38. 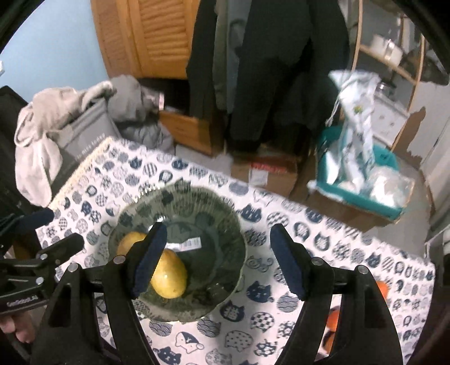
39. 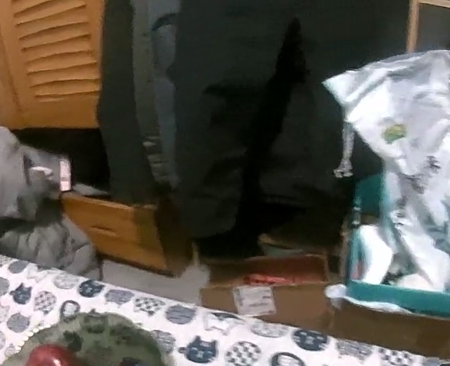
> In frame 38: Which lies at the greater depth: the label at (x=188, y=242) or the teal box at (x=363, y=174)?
the teal box
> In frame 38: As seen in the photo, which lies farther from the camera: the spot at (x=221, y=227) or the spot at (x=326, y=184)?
the spot at (x=326, y=184)
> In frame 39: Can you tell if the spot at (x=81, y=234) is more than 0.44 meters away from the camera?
yes
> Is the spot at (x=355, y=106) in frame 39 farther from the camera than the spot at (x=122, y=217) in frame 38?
yes
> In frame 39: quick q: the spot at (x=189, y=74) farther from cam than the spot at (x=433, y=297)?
yes
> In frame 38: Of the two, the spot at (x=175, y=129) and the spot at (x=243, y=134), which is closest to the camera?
the spot at (x=243, y=134)
